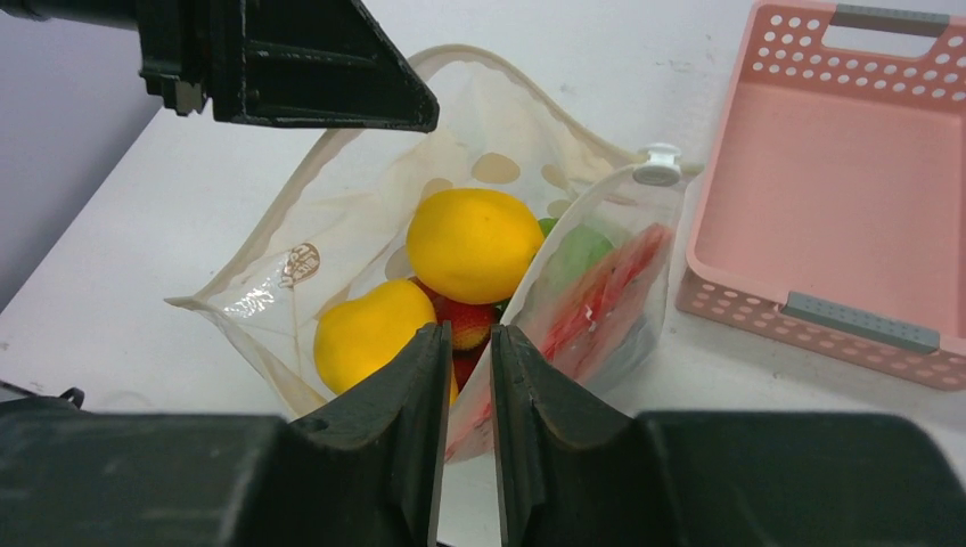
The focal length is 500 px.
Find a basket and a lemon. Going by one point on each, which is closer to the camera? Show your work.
Basket: pixel (826, 245), depth ≈ 39.9 cm
Lemon: pixel (474, 238), depth ≈ 24.5 cm
Depths: 24.5 < 39.9
Answer: lemon
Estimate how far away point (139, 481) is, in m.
0.030
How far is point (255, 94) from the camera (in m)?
0.172
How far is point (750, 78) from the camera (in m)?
0.483
